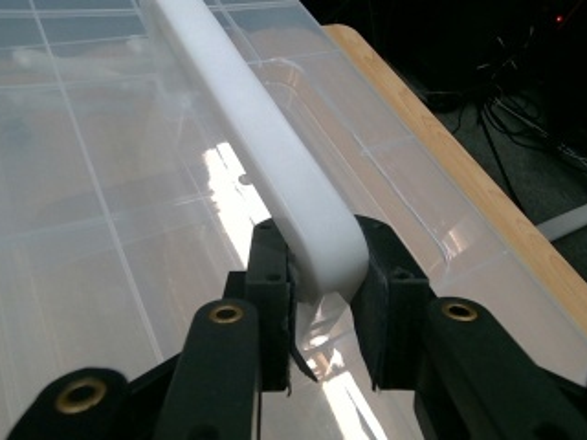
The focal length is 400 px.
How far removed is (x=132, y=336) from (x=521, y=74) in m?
1.94

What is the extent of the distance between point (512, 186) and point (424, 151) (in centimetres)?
117.7

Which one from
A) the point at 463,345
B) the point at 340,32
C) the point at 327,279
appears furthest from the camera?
the point at 340,32

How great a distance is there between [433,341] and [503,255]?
374 millimetres

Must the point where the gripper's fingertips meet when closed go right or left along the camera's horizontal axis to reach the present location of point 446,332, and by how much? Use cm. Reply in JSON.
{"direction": "right", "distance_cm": 1.8}

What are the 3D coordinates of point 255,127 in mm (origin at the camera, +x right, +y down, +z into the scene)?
(-11, -28, 119)

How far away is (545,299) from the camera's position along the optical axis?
37.6 cm

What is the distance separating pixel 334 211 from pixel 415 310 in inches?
1.26

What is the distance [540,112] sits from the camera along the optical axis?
1.72m

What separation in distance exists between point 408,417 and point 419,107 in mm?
363

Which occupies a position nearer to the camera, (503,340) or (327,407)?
(503,340)

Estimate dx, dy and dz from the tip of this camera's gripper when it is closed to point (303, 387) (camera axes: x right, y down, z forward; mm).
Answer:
(0, 111, 166)

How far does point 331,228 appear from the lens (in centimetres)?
9.5

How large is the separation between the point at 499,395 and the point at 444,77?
1.71 meters

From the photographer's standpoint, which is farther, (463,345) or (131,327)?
(131,327)

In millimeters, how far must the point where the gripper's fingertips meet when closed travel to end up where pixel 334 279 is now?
23

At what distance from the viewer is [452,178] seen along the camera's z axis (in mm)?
439

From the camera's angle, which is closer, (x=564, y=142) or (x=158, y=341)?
(x=158, y=341)

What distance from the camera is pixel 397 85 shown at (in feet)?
1.69

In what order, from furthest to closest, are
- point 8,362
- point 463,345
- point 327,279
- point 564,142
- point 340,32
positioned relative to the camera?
point 564,142
point 340,32
point 8,362
point 327,279
point 463,345

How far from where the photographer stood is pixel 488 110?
5.442 feet

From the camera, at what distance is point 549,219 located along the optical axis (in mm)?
1385

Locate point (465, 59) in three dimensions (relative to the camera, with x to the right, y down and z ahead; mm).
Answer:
(629, -589, 1465)

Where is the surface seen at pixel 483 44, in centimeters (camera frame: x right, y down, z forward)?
(66.2, -61.1, 139.2)

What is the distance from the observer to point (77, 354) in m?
0.25

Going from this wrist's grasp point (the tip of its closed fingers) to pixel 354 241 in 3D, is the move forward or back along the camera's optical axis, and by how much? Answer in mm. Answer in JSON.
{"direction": "back", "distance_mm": 18}

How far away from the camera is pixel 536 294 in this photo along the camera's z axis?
0.38 metres
